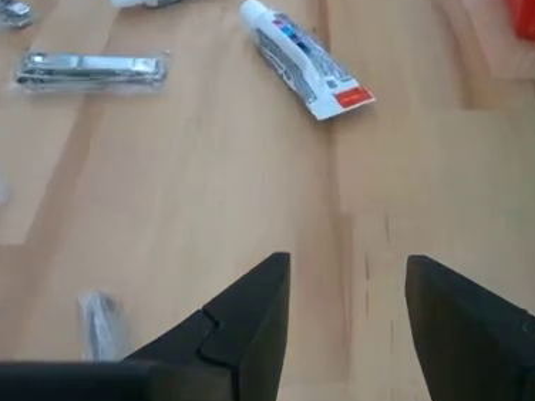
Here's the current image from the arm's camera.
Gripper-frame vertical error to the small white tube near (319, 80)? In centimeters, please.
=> You'd move 2.6 cm up.
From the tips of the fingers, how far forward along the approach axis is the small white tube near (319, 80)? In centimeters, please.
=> Estimated 15.0 cm.
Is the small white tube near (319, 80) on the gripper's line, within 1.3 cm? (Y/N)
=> N
